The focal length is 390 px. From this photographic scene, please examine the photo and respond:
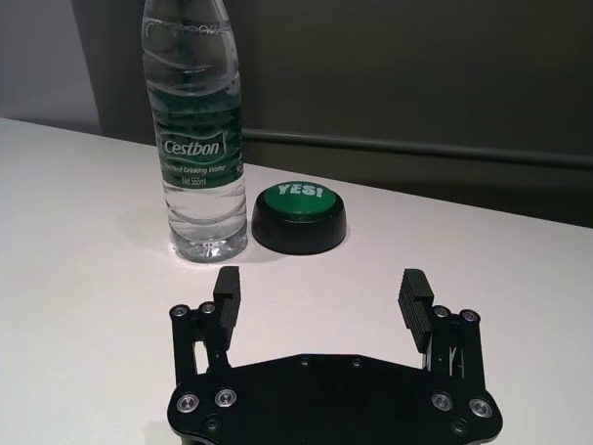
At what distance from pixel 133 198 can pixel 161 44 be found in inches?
8.92

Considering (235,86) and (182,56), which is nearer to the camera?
(182,56)

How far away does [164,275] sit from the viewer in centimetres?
29.5

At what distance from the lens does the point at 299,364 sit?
0.11 meters

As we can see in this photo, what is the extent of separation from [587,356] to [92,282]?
338 mm

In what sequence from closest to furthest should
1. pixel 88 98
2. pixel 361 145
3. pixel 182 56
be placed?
pixel 182 56
pixel 88 98
pixel 361 145

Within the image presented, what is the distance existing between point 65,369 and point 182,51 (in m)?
0.19

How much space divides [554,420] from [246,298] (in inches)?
7.57

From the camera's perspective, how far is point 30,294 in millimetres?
272

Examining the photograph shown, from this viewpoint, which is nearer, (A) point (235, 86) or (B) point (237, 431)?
(B) point (237, 431)

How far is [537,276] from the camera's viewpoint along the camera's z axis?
0.991 ft

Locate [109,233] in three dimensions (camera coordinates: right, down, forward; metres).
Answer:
(-0.169, 0.010, 0.346)

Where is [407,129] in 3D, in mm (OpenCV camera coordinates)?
(245, -204, 853)

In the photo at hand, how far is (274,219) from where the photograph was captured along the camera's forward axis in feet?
1.05

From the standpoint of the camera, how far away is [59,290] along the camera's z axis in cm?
27.6

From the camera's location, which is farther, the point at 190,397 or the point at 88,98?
the point at 88,98

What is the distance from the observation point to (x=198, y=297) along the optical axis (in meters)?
0.27

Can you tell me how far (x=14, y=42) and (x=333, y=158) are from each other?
2.084 feet

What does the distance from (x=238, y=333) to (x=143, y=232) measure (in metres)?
0.16

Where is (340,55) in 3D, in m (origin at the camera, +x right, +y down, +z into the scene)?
(0.092, -0.349, 0.810)

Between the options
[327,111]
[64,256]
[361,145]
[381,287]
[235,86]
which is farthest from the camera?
[327,111]

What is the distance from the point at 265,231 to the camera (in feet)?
1.08

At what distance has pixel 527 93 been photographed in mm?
754
